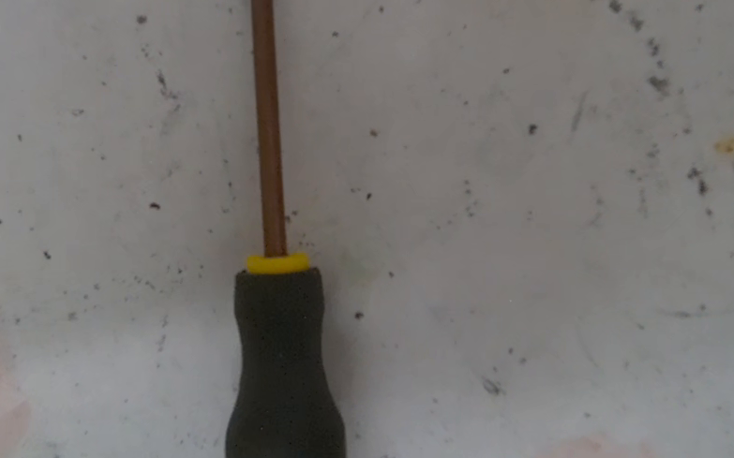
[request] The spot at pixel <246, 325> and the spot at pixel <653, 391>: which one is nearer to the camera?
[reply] The nearer one is the spot at pixel <246, 325>.
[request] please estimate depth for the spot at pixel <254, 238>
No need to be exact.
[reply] Estimated at 0.14m.
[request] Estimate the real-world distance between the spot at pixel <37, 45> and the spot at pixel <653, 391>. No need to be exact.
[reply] Approximately 0.16m.
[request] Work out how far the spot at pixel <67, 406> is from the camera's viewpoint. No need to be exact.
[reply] About 0.14m from the camera.
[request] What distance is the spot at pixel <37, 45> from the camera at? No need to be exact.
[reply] About 0.13m from the camera.
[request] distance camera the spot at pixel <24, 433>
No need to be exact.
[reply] The camera is 0.14m from the spot at pixel <24, 433>.
